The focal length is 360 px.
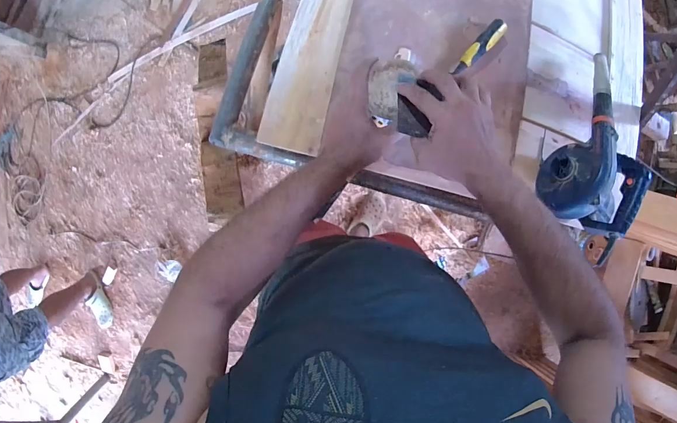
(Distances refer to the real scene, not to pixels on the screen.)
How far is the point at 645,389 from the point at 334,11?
205.9 centimetres

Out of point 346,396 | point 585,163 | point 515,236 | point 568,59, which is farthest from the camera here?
point 568,59

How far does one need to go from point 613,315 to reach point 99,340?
201.2cm

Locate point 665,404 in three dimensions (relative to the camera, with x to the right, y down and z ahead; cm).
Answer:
(156.4, 101.3, 100.7)

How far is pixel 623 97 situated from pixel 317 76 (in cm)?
68.6

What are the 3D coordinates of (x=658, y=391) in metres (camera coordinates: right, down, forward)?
(1.519, 0.935, 1.052)

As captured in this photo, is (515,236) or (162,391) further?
(515,236)

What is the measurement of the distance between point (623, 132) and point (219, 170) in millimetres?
968

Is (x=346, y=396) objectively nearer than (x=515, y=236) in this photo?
Yes

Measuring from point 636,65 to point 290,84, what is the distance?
0.814 m

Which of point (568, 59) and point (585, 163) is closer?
point (585, 163)

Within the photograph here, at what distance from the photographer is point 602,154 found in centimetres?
46.4

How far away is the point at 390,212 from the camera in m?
1.469

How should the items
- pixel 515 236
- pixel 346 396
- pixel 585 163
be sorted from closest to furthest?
pixel 346 396 < pixel 515 236 < pixel 585 163

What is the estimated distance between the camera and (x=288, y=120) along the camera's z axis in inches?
22.98

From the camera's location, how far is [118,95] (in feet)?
4.514

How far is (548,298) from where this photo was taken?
1.136ft

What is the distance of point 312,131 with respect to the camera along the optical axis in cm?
58.4

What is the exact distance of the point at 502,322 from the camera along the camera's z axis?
1.551 meters

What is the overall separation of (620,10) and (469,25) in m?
0.472

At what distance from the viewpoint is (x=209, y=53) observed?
1.031 meters

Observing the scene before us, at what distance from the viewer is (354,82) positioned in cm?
45.0

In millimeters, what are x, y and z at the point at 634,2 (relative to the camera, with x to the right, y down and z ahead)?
(756, -539, 569)
